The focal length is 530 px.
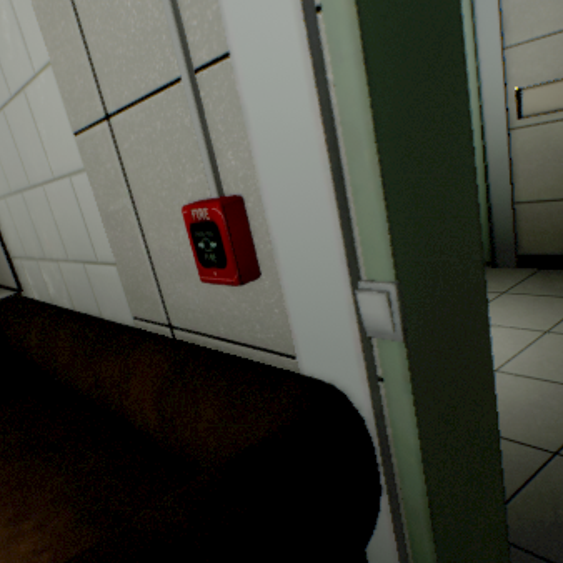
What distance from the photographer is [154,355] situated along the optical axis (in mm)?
1107

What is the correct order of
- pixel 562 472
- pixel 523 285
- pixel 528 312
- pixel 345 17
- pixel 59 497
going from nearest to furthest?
pixel 345 17 < pixel 59 497 < pixel 562 472 < pixel 528 312 < pixel 523 285

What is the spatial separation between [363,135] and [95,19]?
2.21 feet

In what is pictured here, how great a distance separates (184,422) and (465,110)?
0.66 m

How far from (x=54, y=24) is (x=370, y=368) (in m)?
1.02

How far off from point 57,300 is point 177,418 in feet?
3.91

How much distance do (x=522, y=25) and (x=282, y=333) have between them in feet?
11.3

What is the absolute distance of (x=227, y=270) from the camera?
91 centimetres

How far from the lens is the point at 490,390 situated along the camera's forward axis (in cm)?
90

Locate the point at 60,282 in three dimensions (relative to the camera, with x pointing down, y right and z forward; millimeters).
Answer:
(7, -792, 1827)

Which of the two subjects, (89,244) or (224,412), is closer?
(224,412)

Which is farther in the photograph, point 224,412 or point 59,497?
point 59,497

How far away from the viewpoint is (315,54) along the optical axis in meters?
0.68

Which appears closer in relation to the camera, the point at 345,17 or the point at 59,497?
the point at 345,17

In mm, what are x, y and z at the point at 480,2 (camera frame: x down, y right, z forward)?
(-1713, 1207, 3748)

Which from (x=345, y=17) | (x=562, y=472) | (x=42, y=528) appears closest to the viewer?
(x=345, y=17)

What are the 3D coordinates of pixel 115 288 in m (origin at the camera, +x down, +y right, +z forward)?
(0.03, -0.47, 1.46)

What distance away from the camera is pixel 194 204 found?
3.06 feet

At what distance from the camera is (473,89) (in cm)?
394

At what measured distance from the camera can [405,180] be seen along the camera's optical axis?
0.72 metres

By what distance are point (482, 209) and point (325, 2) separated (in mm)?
3753

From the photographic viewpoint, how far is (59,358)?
150 centimetres

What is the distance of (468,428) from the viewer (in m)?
0.86
